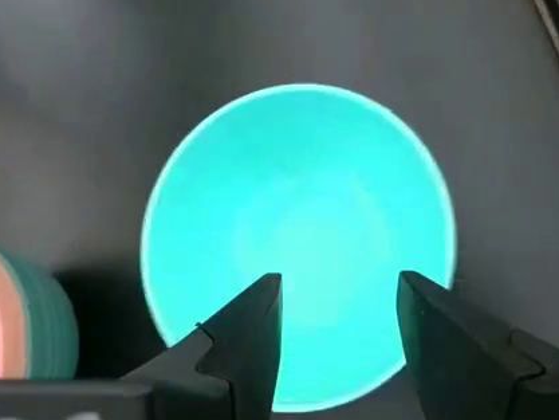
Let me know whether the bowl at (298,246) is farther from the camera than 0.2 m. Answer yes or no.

Yes

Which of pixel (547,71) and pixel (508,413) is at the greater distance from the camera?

Pixel (547,71)

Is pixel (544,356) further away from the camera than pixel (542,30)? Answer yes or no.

No

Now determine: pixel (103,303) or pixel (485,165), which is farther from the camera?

Pixel (103,303)

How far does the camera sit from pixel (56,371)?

0.264 m

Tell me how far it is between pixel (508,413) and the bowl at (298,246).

0.206 m

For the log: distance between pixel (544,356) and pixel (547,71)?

0.246 m

